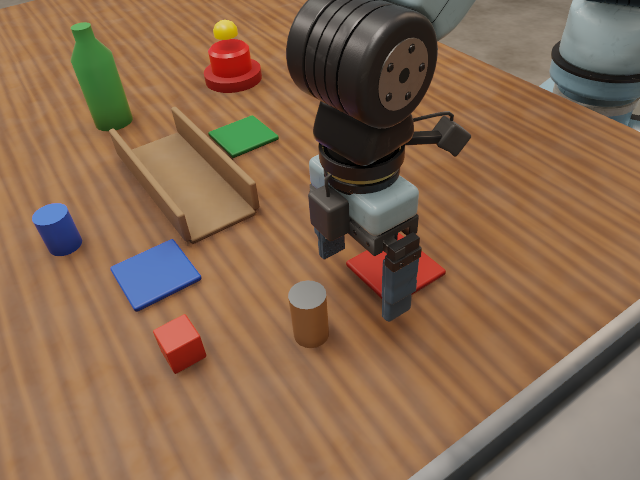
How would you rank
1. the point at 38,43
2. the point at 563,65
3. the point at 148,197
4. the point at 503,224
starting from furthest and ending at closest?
the point at 38,43
the point at 563,65
the point at 148,197
the point at 503,224

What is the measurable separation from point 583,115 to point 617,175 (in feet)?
0.494

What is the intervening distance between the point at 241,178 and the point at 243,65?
336mm

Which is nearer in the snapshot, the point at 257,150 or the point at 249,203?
the point at 249,203

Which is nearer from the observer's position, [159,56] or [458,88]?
[458,88]

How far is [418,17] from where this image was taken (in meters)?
0.355

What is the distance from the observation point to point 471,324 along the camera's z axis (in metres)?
0.558

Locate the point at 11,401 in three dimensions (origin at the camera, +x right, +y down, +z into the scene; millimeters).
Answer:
(-291, 153, 521)

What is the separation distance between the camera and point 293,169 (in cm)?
76.9

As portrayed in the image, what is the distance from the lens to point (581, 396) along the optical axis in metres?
0.488

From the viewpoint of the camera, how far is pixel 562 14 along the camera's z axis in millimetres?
3188

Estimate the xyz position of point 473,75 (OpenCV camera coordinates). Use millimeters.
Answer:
(261, -280, 940)

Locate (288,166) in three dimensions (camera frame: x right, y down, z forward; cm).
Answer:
(-4.4, -10.3, 77.5)

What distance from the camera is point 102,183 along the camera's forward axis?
0.770 metres

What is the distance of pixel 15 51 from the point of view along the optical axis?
1.120 m

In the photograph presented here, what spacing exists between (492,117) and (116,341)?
61.7 centimetres

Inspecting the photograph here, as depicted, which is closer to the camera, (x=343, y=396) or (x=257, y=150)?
(x=343, y=396)

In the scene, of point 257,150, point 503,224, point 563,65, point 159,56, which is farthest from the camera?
point 159,56

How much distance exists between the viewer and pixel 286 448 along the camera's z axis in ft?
1.550

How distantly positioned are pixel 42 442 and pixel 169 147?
45.3cm

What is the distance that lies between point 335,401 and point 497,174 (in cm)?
39.8

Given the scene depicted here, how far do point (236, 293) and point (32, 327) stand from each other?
21.7 centimetres

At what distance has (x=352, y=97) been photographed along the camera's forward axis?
36.1 centimetres
